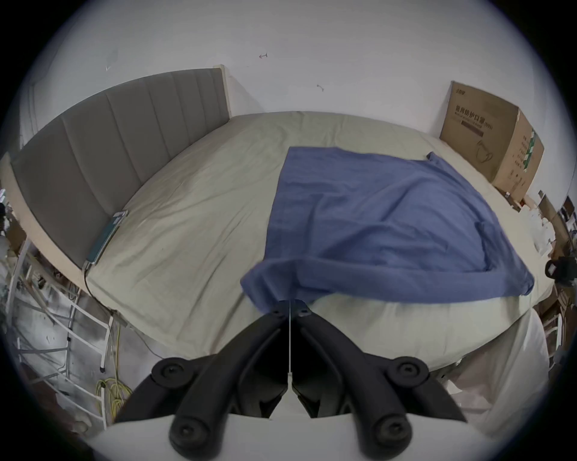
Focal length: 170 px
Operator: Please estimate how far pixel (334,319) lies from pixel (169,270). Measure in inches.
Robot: ~9.0 inches
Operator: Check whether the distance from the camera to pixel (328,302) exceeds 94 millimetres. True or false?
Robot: true
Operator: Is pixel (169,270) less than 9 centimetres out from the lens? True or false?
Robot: false
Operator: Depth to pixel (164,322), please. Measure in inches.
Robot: ~6.1 inches
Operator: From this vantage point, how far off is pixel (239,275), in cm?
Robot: ~20.0 centimetres
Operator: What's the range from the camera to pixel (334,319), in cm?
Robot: ~15.9 centimetres
